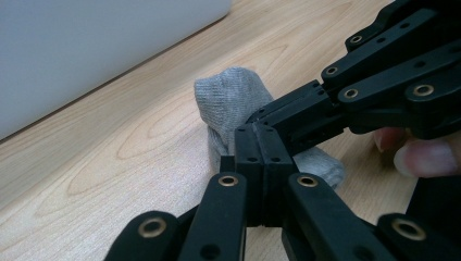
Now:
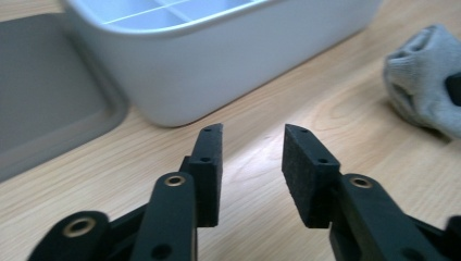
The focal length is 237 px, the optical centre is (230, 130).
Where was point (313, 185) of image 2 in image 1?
on the gripper
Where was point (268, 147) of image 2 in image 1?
[40, 198]
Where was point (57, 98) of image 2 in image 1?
out of view
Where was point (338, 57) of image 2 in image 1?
[184, 54]
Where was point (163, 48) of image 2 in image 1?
out of view
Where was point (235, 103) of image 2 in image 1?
[18, 137]
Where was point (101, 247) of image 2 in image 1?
on the gripper
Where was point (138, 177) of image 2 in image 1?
out of view
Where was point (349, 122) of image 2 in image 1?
[169, 140]
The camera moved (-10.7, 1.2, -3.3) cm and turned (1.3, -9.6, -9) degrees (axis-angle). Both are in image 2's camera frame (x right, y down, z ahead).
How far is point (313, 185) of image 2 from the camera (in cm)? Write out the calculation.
Same point in image 1: it moves with the camera, so can't triangulate
Estimated depth: about 7.4 cm
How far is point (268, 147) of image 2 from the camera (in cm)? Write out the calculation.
Same point in image 1: (40, 198)
Lens distortion: small
With the camera's turn undone = (40, 198) rotated by (-1.3, 9.6, 9) degrees = (90, 171)
Shift in x = 90 - 268 = -178 px
Pixels from centre = 90 - 230 = -140 px
Depth = (focal length * move right - pixels from centre * move ahead) / shift = (237 * (-10.7) - (-140) * (-3.3)) / (-178) = (-2535.9 - 462) / (-178) = -2997.9 / (-178) = 16.8 cm
